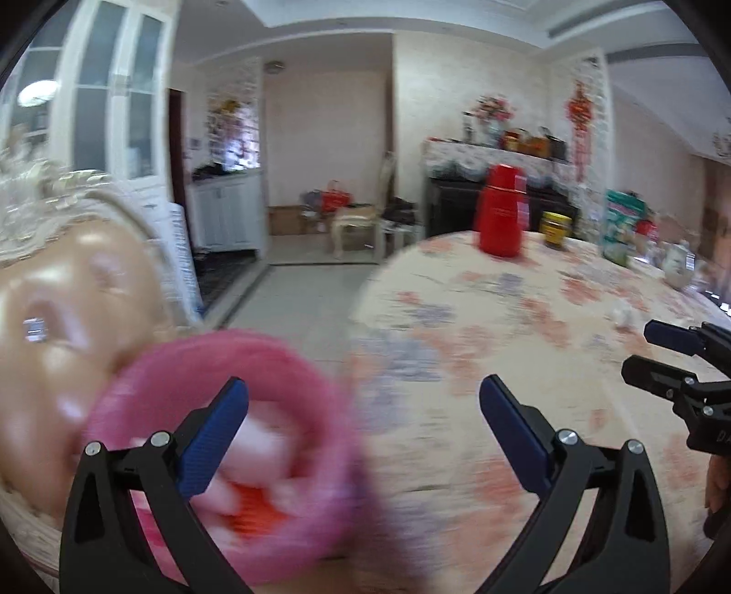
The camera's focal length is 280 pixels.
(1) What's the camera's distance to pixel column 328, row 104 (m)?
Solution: 3.26 m
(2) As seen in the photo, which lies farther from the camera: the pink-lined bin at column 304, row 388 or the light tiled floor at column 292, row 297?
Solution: the light tiled floor
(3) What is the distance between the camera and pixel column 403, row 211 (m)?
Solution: 2.40 m
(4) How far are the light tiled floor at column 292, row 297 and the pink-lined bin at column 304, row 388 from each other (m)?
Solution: 2.01 m
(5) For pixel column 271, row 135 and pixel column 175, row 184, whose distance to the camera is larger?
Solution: pixel column 271, row 135
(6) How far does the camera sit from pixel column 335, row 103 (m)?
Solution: 3.25 m
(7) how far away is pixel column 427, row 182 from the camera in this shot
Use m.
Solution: 2.41 m
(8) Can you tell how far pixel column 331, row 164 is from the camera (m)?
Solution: 3.68 m
